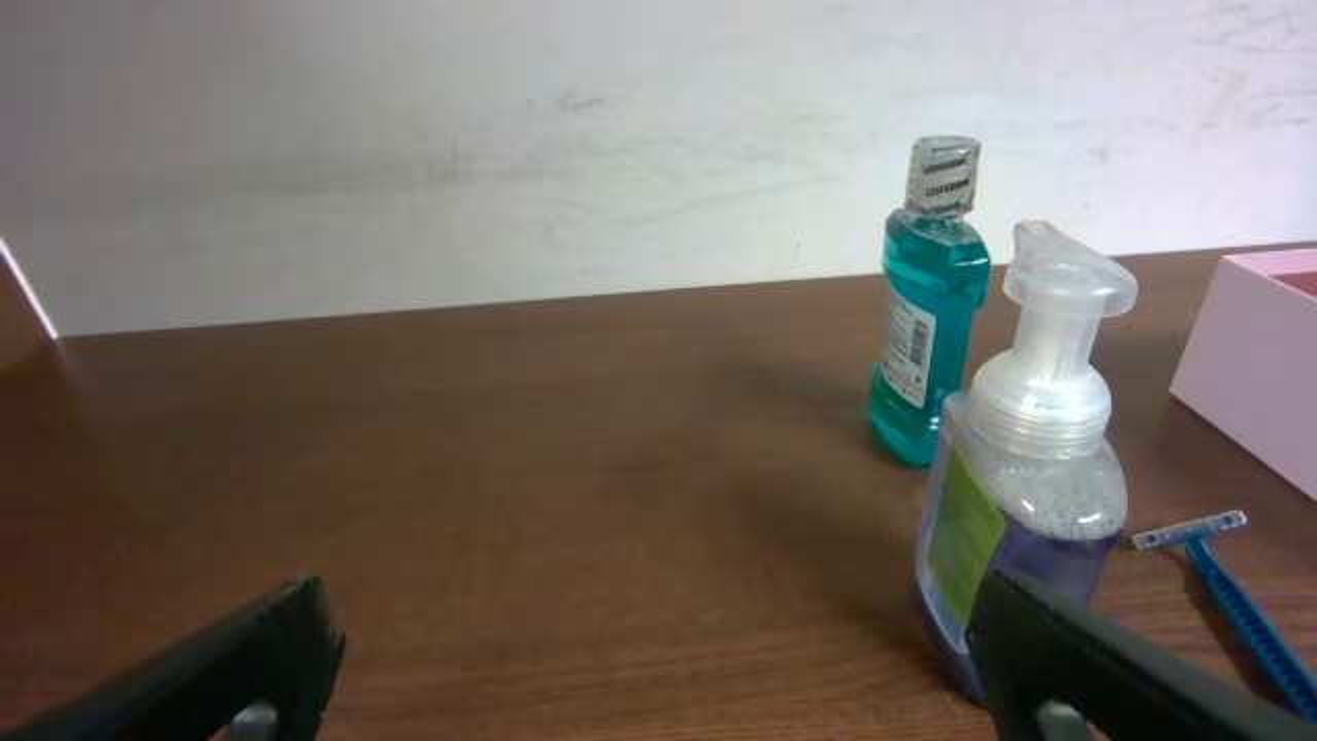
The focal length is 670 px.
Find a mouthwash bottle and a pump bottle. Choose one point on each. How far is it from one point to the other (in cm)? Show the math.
Mouthwash bottle: at (927, 309), depth ≈ 33.9 cm
Pump bottle: at (1029, 495), depth ≈ 22.0 cm
Gap in the image plane ≈ 7.4 cm
Depth gap = 33.9 - 22.0 = 11.9 cm
Straight-line distance = √(gap in the image plane² + depth gap²) = √(7.4² + 11.9²) = 14.0 cm
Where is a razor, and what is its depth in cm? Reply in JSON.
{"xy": [1225, 587], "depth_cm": 29.2}
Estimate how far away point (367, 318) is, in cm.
62.4
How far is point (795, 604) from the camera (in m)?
0.307
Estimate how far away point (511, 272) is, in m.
0.625
